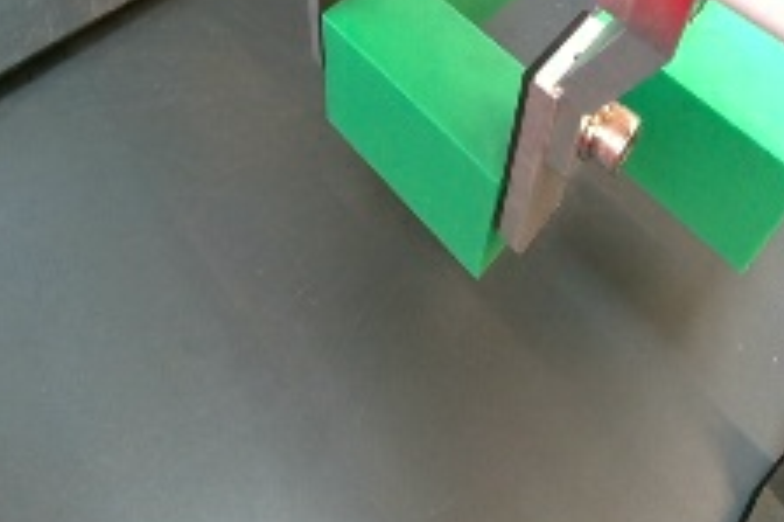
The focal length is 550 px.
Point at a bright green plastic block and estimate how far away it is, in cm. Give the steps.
Pixel: (418, 85)
Edge pixels: (325, 26), (512, 56)
Size in pixels = √((512 − 325)² + (56 − 26)²) = 189 px
Physical size ≈ 5.3 cm
Distance from the camera = focal length × physical size ÷ size in pixels = 550 × 5.3 ÷ 189 = 15.4 cm
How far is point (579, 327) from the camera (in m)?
0.184
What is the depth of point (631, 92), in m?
0.162
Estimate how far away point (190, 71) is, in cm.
23.7
